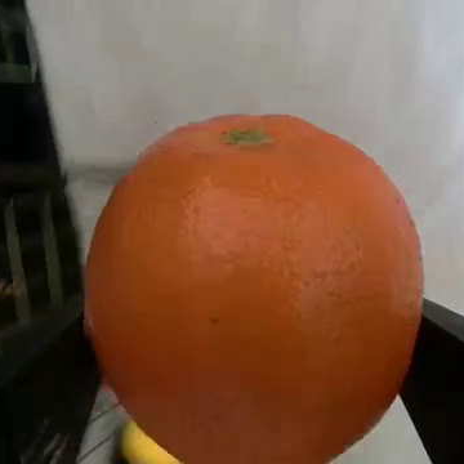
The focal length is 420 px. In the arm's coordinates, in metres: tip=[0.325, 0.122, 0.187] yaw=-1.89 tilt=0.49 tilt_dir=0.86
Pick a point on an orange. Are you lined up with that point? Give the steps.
Orange: pixel (253, 286)
Where the gripper would land: (243, 304)
Error right in the image: about 0.015 m
Error up in the image: about 0.018 m
Image right, in the arm's axes = (cos(yaw), sin(yaw)) = (cos(-1.89), sin(-1.89)) = (-0.314, -0.949)
Image up, in the arm's axes = (-sin(yaw), cos(yaw)) = (0.949, -0.314)
Move = error right * image right + error up * image up = 0.015 * (-0.314, -0.949) + 0.018 * (0.949, -0.314) = (0.012, -0.020) m
New position = tip + move = (0.325, 0.122) + (0.012, -0.020) = (0.337, 0.102) m
Length of the move = sqrt(0.012^2 + (-0.020)^2) = 0.023 m
Lined up (within 0.02 m)? 0.023 >= 0.02, so no
